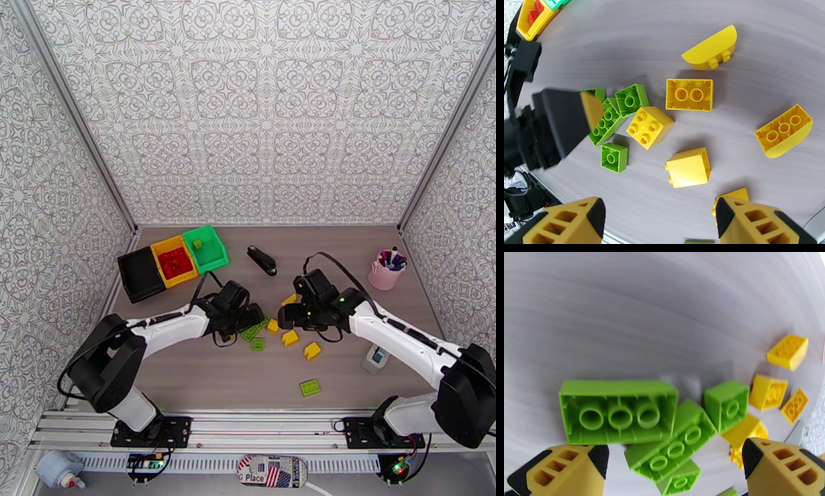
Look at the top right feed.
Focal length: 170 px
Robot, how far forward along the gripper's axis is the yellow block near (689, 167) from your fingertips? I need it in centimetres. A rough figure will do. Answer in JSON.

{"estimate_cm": 7}

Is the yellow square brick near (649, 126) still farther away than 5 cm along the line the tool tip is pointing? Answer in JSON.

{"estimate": true}

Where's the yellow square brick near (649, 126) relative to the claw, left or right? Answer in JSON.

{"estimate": "left"}

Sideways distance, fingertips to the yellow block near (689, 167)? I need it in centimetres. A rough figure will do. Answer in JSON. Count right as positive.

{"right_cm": 2}

